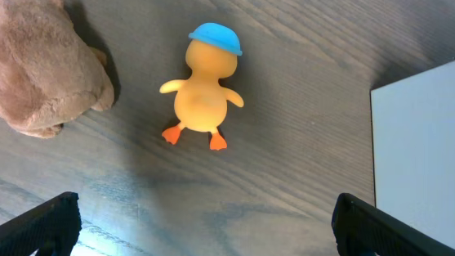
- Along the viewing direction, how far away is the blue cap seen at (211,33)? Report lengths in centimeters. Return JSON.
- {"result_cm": 24.1}
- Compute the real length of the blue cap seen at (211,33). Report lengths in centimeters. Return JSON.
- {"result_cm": 4.2}
